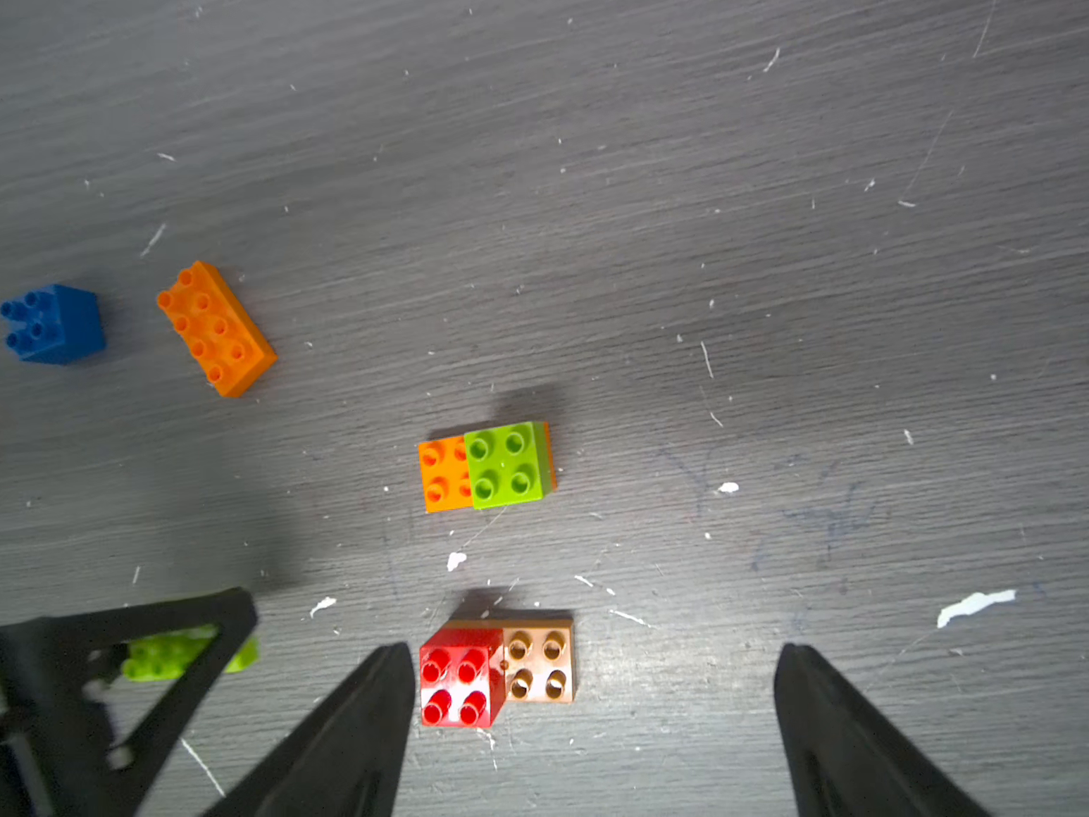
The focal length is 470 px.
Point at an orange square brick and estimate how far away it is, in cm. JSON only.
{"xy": [226, 343], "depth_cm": 24.5}
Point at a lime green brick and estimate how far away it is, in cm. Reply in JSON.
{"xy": [512, 475], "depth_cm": 19.9}
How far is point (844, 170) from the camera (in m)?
0.213
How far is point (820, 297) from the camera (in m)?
0.213
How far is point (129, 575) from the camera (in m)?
0.264
